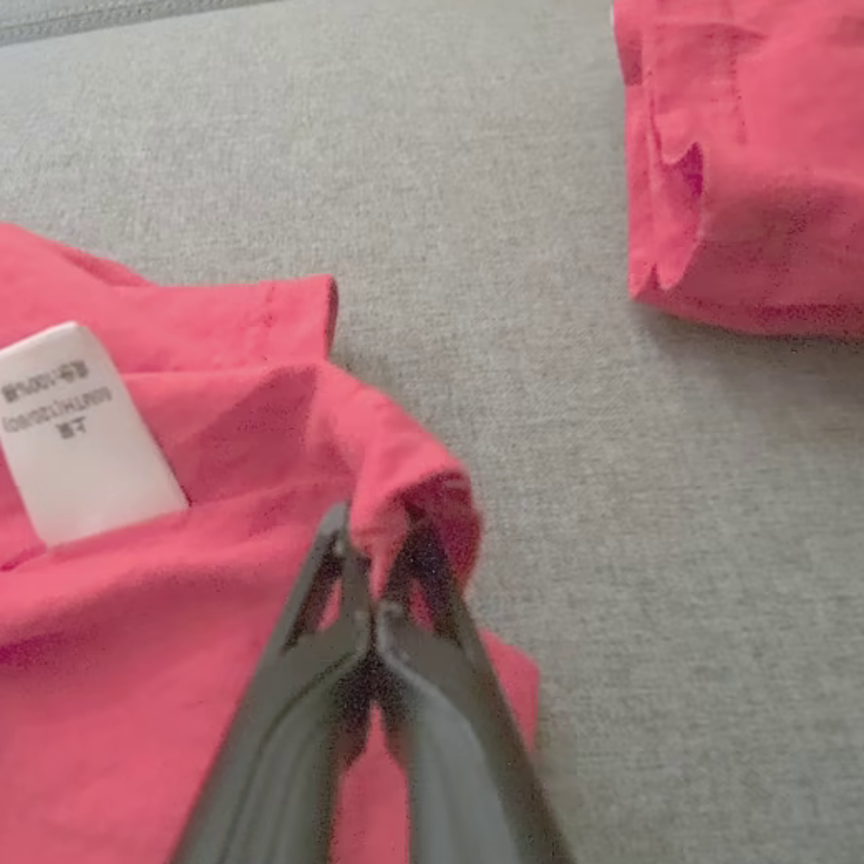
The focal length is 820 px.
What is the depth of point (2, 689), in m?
0.132
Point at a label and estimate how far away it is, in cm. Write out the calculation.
Pixel: (95, 481)
Endpoints: (31, 336), (116, 527)
Span in the image = √((116 - 31)² + (527 - 336)²) = 209 px
Real span ≈ 3.3 cm
Distance = focal length · real span / span in the image = 820 · 3.3 / 209 = 12.9 cm
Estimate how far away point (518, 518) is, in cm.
15.5
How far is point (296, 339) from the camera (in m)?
0.161
